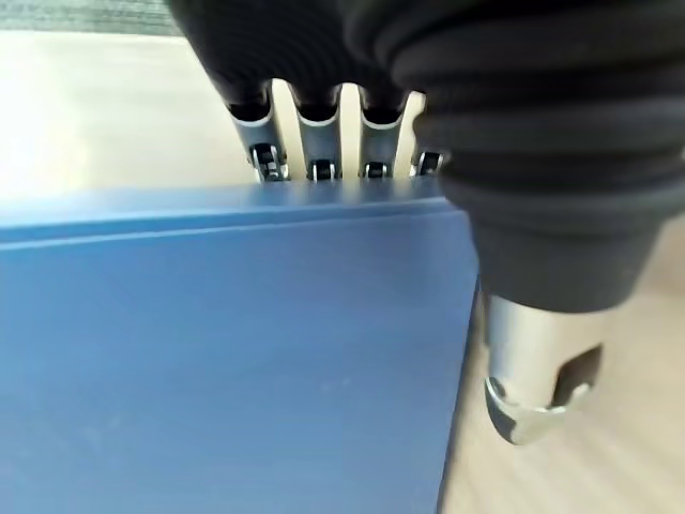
1. How far does the surface at (610, 376) lie from the point of view of this shot? Roughly is fine.
7 centimeters.
2. How far does the surface at (513, 373) lie from the point of view of this shot? Roughly is fine.
8 centimeters.
3. How far does the surface at (572, 361) lie from the point of view of this shot? Roughly is fine.
8 centimeters.
4. How far does the surface at (208, 467) lie from the point of view of this shot? Roughly is fine.
14 centimeters.
5. How far does the surface at (193, 261) lie from the point of view of this shot? Roughly is fine.
9 centimeters.
6. How far does the surface at (249, 408) lie from the point of view of this shot? Roughly is fine.
12 centimeters.
7. What's the distance to the surface at (72, 111) from the camera position? Roughly is fine.
13 centimeters.
